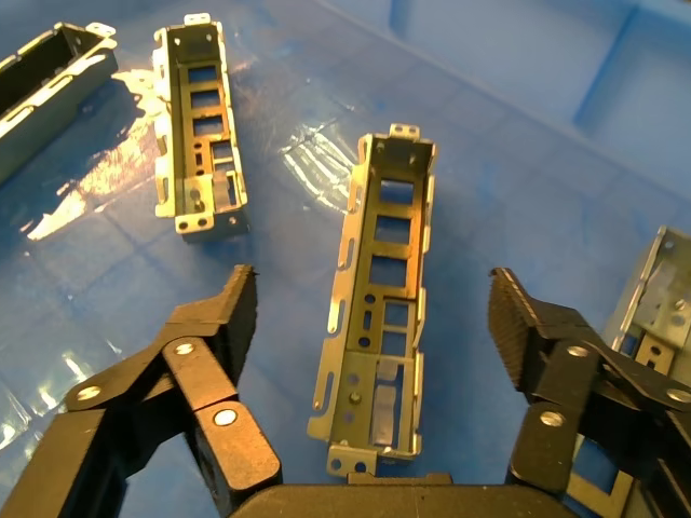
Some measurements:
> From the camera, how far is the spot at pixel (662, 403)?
Approximately 91 millimetres.
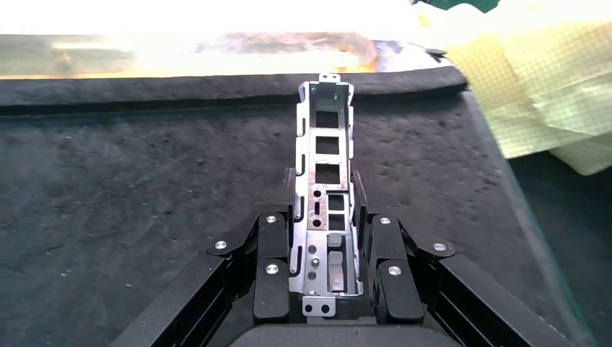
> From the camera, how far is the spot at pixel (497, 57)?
Approximately 293 millimetres.
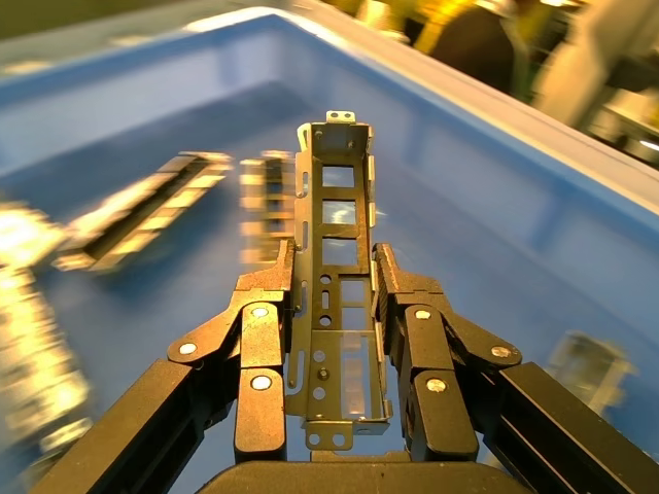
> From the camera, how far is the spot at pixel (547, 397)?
Approximately 85 millimetres.
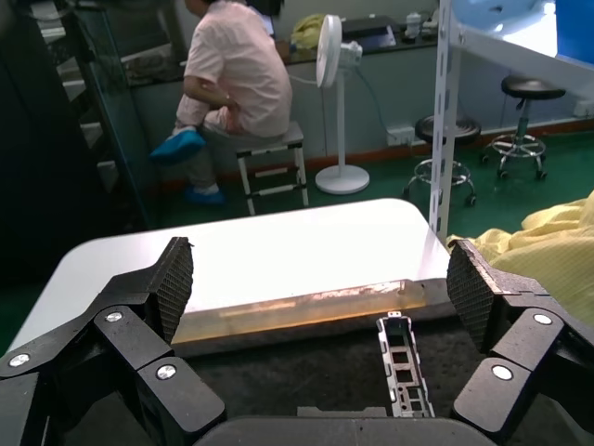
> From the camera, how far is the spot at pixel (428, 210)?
Approximately 2136 millimetres.
